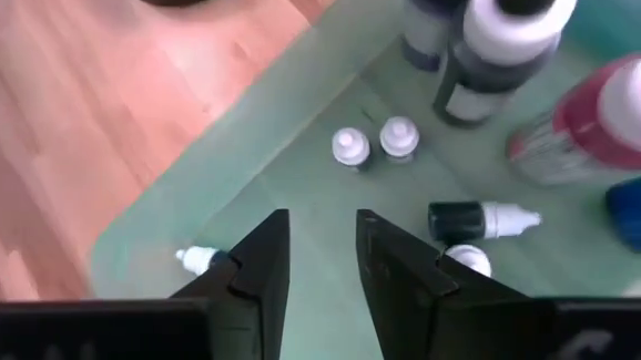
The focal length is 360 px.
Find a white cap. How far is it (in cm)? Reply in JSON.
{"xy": [509, 219], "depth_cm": 16.7}
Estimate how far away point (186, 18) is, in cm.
25.6
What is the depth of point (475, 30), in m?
0.11
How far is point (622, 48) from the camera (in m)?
0.17
